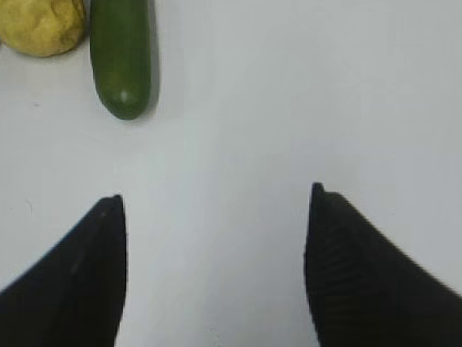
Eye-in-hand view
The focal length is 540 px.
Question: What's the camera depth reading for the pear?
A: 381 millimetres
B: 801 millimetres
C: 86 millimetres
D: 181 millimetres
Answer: A: 381 millimetres

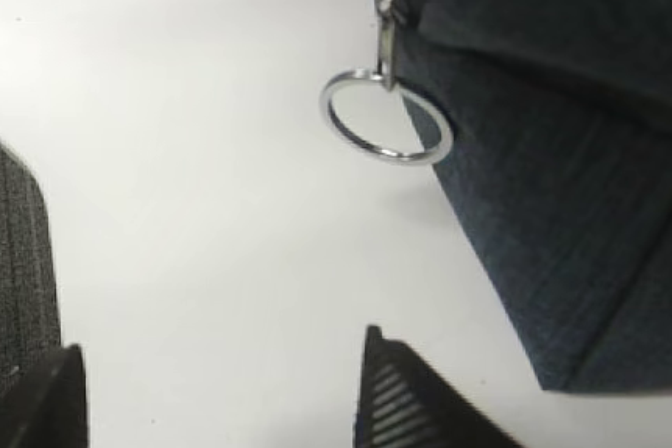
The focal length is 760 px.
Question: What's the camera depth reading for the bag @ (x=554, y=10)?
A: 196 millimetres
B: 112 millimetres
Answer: B: 112 millimetres

